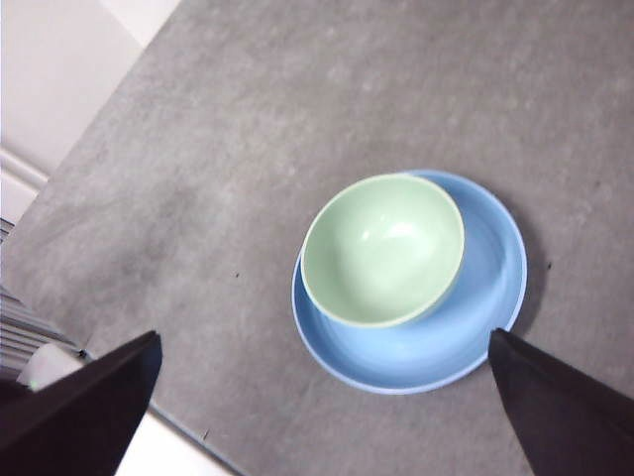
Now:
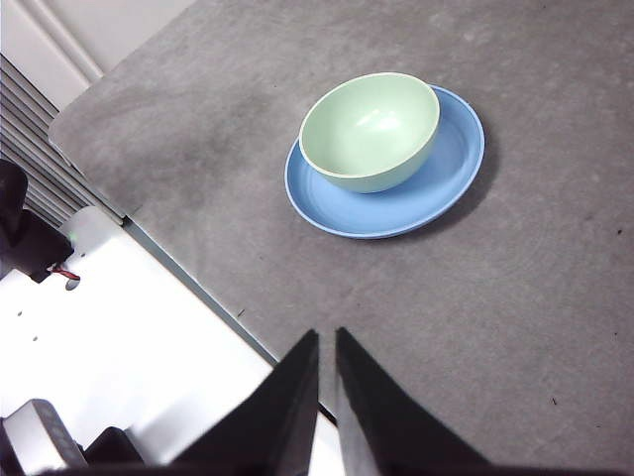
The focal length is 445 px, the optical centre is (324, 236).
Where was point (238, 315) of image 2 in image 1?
[204, 437]
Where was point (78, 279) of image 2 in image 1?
hidden
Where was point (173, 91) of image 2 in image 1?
[102, 202]
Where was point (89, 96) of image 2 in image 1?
[24, 225]
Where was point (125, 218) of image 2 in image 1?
[81, 352]
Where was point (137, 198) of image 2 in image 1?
[86, 328]
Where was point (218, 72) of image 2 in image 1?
[141, 173]
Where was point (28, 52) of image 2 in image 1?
out of view
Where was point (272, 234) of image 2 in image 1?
[222, 339]
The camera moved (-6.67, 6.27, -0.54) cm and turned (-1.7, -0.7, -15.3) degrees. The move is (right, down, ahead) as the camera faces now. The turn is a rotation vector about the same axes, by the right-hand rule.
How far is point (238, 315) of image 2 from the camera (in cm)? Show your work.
In image 1: (204, 437)
Lens distortion: small
Corrected for the turn = (204, 437) rotated by (1.7, 0.7, 15.3) degrees = (165, 383)
Disparity in x = 165 - 238 = -73 px
Pixels from centre = 165 - 324 = -159 px
Depth = (focal length * move right - pixels from centre * move ahead) / disparity = (445 * (-6.67) - (-159) * (-0.54)) / (-73) = (-2968.15 - 85.86) / (-73) = -3054.01 / (-73) = 41.8 cm
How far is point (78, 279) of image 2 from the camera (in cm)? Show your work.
In image 1: hidden, so can't triangulate
Depth by eye: about 50.3 cm
